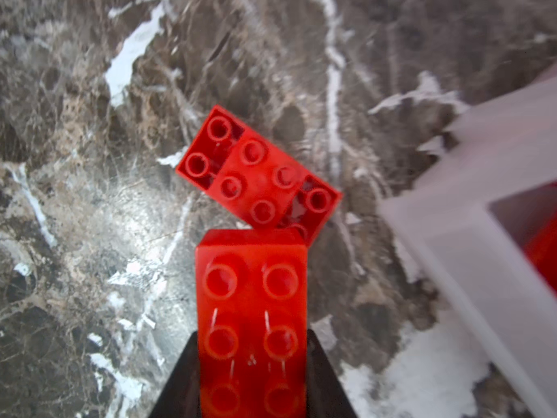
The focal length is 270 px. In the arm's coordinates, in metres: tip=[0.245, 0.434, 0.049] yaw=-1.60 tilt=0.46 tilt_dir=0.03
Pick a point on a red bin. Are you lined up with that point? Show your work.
Red bin: at (451, 216)
Spot straight below the gripper: (249, 346)
Error right in the image ≈ 0.064 m
Error up in the image ≈ 0.043 m
Image right, in the arm's axes = (cos(yaw), sin(yaw)) = (cos(-1.60), sin(-1.60)) = (-0.029, -1.000)
Image up, in the arm's axes = (-sin(yaw), cos(yaw)) = (1.000, -0.029)
Move = error right * image right + error up * image up = 0.064 * (-0.029, -1.000) + 0.043 * (1.000, -0.029) = (0.041, -0.065) m
Goal = tip + move = (0.245, 0.434) + (0.041, -0.065) = (0.286, 0.369) m
Distance to move = sqrt(0.041^2 + (-0.065)^2) = 0.077 m
Lined up (within 0.02 m)? 0.077 >= 0.02, so no
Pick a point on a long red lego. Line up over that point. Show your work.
Long red lego: at (252, 318)
Spot straight below the gripper: (249, 346)
Error right in the image ≈ 0.000 m
Error up in the image ≈ 0.018 m
Image right, in the arm's axes = (cos(yaw), sin(yaw)) = (cos(-1.60), sin(-1.60)) = (-0.029, -1.000)
Image up, in the arm's axes = (-sin(yaw), cos(yaw)) = (1.000, -0.029)
Move = error right * image right + error up * image up = 0.000 * (-0.029, -1.000) + 0.018 * (1.000, -0.029) = (0.018, -0.001) m
Goal = tip + move = (0.245, 0.434) + (0.018, -0.001) = (0.263, 0.433) m
Distance to move = sqrt(0.018^2 + (-0.001)^2) = 0.018 m
Lined up before moving (within 0.02 m)? 0.018 < 0.02, so yes
